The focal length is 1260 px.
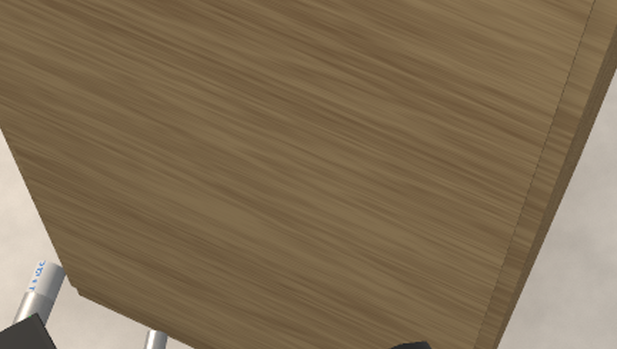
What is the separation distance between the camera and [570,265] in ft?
2.950

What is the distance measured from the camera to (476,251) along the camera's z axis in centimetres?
54.0

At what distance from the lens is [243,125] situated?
54.1 centimetres

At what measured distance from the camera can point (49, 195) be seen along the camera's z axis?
0.737 meters

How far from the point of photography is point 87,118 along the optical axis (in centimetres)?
61.4

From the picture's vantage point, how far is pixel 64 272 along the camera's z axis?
2.903 ft

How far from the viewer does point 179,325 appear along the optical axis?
2.760 ft

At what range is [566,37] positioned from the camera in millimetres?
385
